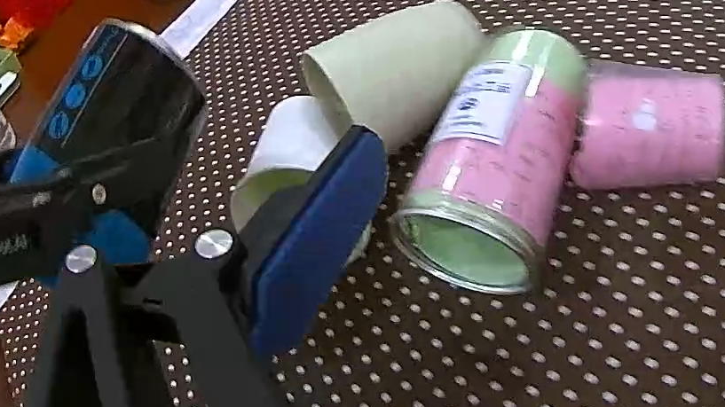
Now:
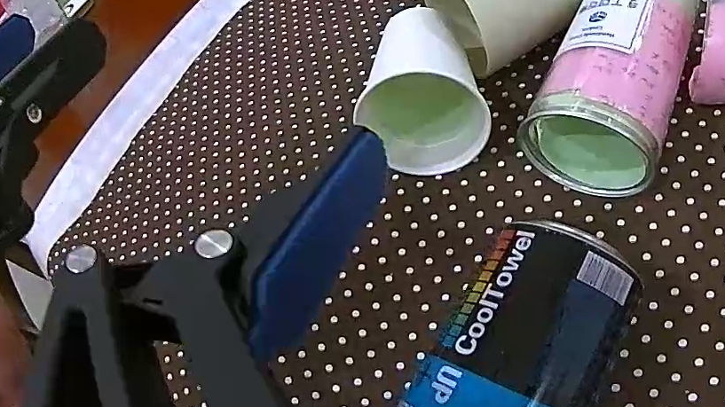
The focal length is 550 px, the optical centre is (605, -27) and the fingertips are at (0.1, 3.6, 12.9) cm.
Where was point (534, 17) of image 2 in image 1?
[412, 103]
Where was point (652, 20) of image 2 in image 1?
[527, 106]
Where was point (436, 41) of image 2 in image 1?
[311, 134]
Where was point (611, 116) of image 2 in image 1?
[479, 216]
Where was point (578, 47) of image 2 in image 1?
[446, 138]
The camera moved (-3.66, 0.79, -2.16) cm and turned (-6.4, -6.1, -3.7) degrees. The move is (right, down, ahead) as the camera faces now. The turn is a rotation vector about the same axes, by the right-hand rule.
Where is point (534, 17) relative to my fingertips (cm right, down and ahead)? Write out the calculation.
In image 1: (412, 103)
Lens distortion: too large to triangulate
Estimated depth ≈ 32.8 cm
Right of the camera = (x - centre x) × depth / focal length = (534 - 605) × 32.8 / 550 = -4.2 cm
Down from the camera = (y - centre y) × depth / focal length = (17 - (-27)) × 32.8 / 550 = 2.6 cm
Offset = (right, down, depth) - fingertips = (-4.2, 2.6, 32.8) - (0.1, 3.6, 12.9) = (-4.3, -1.0, 19.9) cm
Between the fingers? no
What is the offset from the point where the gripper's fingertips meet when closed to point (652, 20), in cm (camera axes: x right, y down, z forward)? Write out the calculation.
In image 1: (527, 106)
Lens distortion: small
Without the rotation = (527, 106) rotated by (6.4, 6.1, 3.7) degrees = (581, 38)
Shift in x = 581 - 652 = -71 px
Pixels from centre = 581 - 605 = -24 px
Depth = (focal length × move right - pixels from centre × move ahead) / shift = (550 × (-3.66) - (-24) × (-2.16)) / (-71) = (-2013 - 51.84) / (-71) = -2064.84 / (-71) = 29.1 cm
Right of the camera = (x - centre x) × depth / focal length = (652 - 605) × 29.1 / 550 = 2.5 cm
Down from the camera = (y - centre y) × depth / focal length = (20 - (-27)) × 29.1 / 550 = 2.5 cm
Offset = (right, down, depth) - fingertips = (2.5, 2.5, 29.1) - (0.1, 3.6, 12.9) = (2.4, -1.1, 16.2) cm
Between the fingers? no
